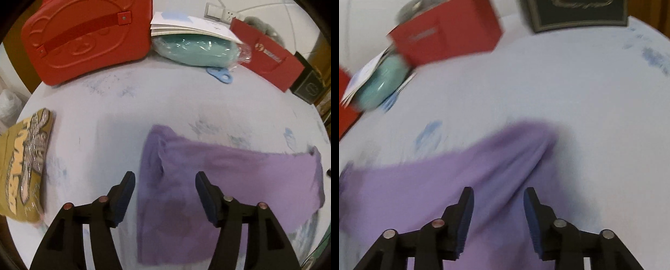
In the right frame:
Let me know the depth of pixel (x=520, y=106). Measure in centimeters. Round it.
Relative to the camera, pixel (x=520, y=106) sits at a depth of 23 centimeters.
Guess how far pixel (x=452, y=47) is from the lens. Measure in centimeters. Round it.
The distance from the camera to pixel (x=452, y=47) is 34 centimeters.
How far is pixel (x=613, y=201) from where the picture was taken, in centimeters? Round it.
From where the picture was taken, pixel (x=613, y=201) is about 14 centimeters away.
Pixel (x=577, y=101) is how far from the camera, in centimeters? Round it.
In camera coordinates, pixel (x=577, y=101) has a depth of 21 centimeters.
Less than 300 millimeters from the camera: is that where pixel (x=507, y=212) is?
yes
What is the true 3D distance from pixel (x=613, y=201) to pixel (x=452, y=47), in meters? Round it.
The straight-line distance between pixel (x=613, y=201) and pixel (x=452, y=47) is 0.41 meters.
